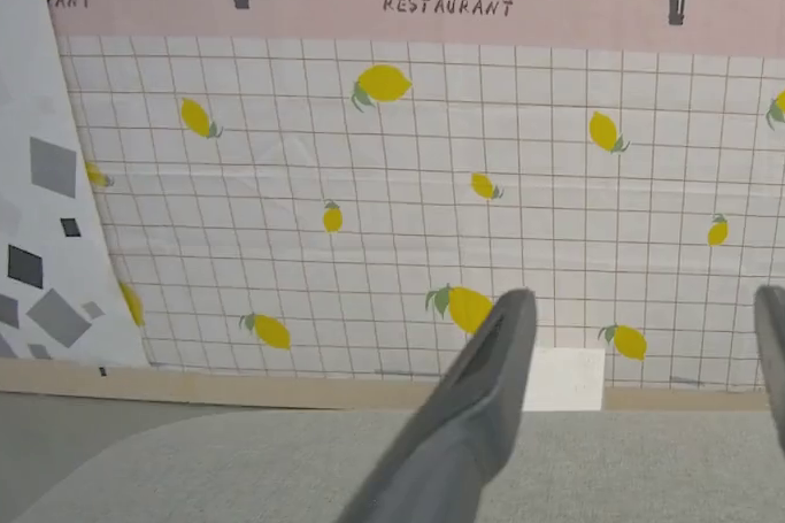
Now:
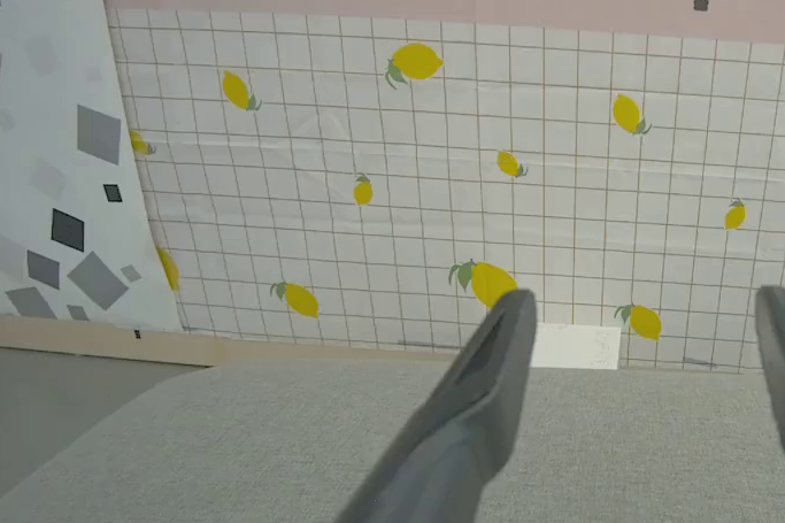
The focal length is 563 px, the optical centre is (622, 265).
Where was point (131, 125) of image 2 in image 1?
[87, 157]
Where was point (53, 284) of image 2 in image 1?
[12, 323]
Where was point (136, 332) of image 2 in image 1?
[101, 370]
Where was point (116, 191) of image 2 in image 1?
[74, 225]
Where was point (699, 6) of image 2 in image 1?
[674, 20]
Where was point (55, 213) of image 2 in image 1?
[11, 249]
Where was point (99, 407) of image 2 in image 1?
[63, 451]
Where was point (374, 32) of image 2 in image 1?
[338, 55]
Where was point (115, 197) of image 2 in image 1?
[73, 231]
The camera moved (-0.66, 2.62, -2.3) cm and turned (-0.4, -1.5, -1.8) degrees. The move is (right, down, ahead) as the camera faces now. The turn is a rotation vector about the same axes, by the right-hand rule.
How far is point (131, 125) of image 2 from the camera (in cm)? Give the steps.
Match in image 1: (87, 157)
Lens distortion: too large to triangulate
Depth by eye ≈ 84.6 cm
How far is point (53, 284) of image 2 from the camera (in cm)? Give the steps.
Match in image 1: (12, 323)
Lens distortion: too large to triangulate
Depth by eye ≈ 95.6 cm
